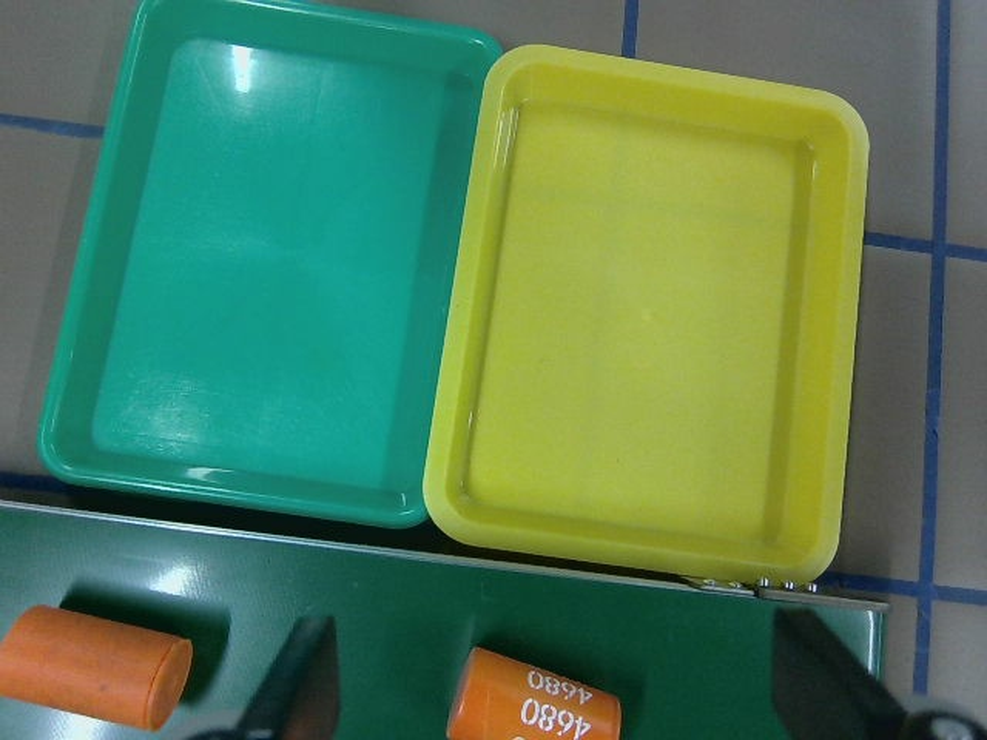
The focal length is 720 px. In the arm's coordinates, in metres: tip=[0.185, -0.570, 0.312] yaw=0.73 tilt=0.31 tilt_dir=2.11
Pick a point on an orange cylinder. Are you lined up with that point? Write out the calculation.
Orange cylinder: at (509, 700)
Going straight down, the gripper lands at: (496, 557)
Error right in the picture ≈ 0.004 m
Error up in the picture ≈ -0.071 m
Picture right, in the arm's axes = (cos(yaw), sin(yaw)) = (cos(0.73), sin(0.73)) = (0.745, 0.667)
Picture up, in the arm's axes = (-sin(yaw), cos(yaw)) = (-0.667, 0.745)
Move = error right × picture right + error up × picture up = 0.004 × (0.745, 0.667) + (-0.071) × (-0.667, 0.745) = (0.050, -0.050) m
Goal = tip + move = (0.185, -0.570) + (0.050, -0.050) = (0.235, -0.620) m
Distance to move = √(0.050² + (-0.050)²) = 0.071 m
Lined up (within 0.02 m)? 0.071 ≥ 0.02, so no
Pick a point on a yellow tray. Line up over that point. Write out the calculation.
Yellow tray: at (642, 404)
Going straight down, the gripper lands at: (496, 557)
Error right in the picture ≈ 0.102 m
Error up in the picture ≈ 0.093 m
Picture right, in the arm's axes = (cos(yaw), sin(yaw)) = (cos(0.73), sin(0.73)) = (0.745, 0.667)
Picture up, in the arm's axes = (-sin(yaw), cos(yaw)) = (-0.667, 0.745)
Move = error right × picture right + error up × picture up = 0.102 × (0.745, 0.667) + 0.093 × (-0.667, 0.745) = (0.014, 0.137) m
Goal = tip + move = (0.185, -0.570) + (0.014, 0.137) = (0.199, -0.433) m
Distance to move = √(0.014² + 0.137²) = 0.138 m
Lined up before moving (within 0.02 m)? 0.138 ≥ 0.02, so no
